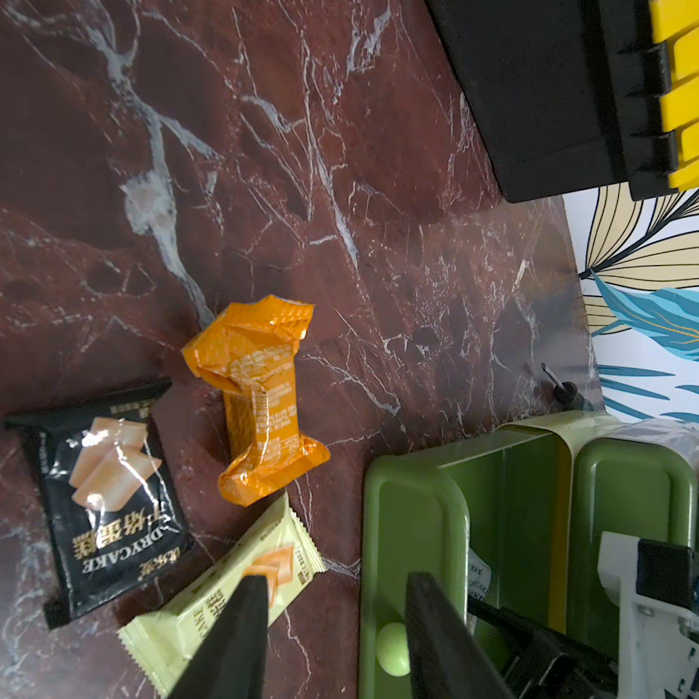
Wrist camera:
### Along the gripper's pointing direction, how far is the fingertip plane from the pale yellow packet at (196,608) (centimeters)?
4.5 cm

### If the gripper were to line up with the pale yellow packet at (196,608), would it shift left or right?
left

